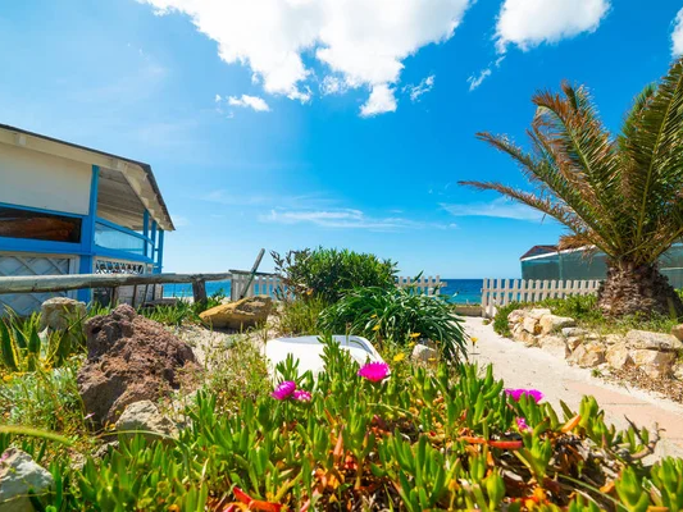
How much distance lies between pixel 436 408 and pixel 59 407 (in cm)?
227

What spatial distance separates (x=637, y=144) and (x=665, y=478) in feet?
21.1

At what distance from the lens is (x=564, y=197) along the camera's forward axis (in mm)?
6074

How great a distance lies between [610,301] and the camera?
19.5 ft

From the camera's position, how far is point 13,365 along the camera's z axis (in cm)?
273

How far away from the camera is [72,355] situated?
311 cm

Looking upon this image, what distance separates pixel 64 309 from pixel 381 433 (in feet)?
13.5

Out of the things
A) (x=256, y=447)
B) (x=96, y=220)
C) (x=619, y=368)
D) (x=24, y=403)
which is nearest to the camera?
(x=256, y=447)

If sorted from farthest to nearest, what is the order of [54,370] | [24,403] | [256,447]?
[54,370] > [24,403] > [256,447]

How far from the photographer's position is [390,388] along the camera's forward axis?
1252 millimetres

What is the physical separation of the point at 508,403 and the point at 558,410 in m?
2.54

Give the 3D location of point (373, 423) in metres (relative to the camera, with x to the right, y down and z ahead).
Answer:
(0.11, 0.56, 1.10)

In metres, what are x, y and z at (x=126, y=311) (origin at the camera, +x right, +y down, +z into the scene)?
(-1.88, 0.49, 2.92)

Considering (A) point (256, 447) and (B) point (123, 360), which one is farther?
(B) point (123, 360)

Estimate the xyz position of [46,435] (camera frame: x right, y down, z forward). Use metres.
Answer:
(-0.82, 0.50, 0.93)

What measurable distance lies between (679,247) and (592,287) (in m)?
2.43

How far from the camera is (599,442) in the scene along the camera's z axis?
2.84 ft

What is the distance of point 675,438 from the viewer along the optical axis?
8.30ft

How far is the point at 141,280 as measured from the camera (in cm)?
557

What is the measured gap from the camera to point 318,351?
7.91 feet

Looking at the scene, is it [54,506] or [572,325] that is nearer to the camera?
[54,506]

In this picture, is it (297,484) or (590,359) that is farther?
(590,359)

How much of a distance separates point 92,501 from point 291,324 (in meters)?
4.31
